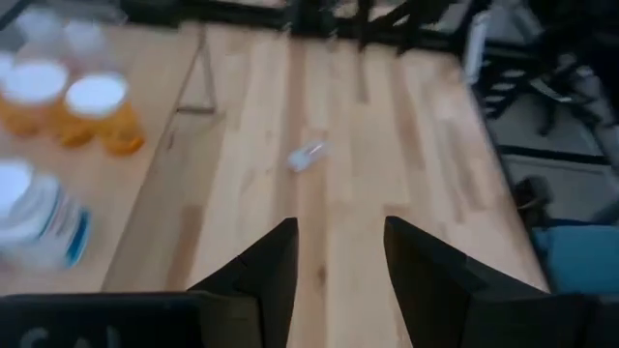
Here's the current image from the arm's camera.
What left-right and up-down translation of the end effector aligns it with the white cap near (98,93), leaving depth alone in centimetres?
=> left 19.5, then up 3.2
In this wrist-cam shot, is the white bottle near (44,217) on the left or the right side of the fingers?
=> left
how far forward must the claw go to be level with the white bottle near (44,217)
[centimetres] Just the number.
=> 8.7
